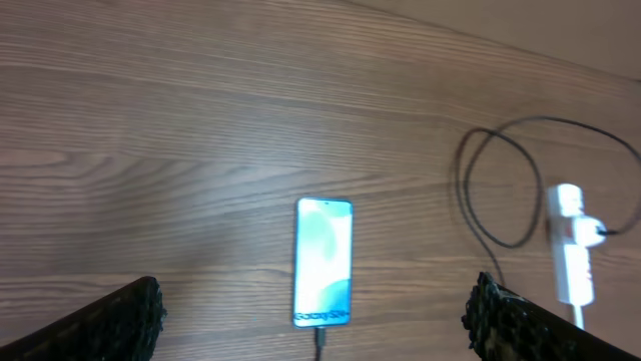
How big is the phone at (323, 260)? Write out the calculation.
True size ≈ 15.8 cm
Endpoints: (321, 326), (325, 198)
Size in pixels = √((325 - 321)² + (326 - 198)²) = 128 px
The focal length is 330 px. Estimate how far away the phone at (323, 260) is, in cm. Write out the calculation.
Distance from the camera = focal length × true size / size in pixels = 330 × 15.8 / 128 = 40.7 cm
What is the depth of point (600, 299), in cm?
61.4
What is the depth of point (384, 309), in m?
0.44
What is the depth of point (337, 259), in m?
0.42
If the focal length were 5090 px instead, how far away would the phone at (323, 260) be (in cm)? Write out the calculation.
Distance from the camera = focal length × true size / size in pixels = 5090 × 15.8 / 128 = 628.3 cm
